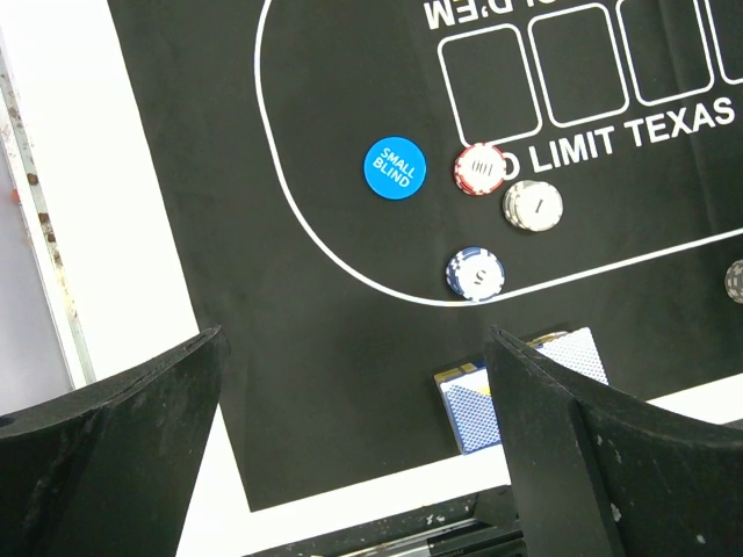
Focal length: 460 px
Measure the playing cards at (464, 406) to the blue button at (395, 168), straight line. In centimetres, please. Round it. My estimate is 20 centimetres.
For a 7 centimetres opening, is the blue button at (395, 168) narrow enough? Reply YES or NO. YES
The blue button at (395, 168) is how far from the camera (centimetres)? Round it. Roughly 37 centimetres.
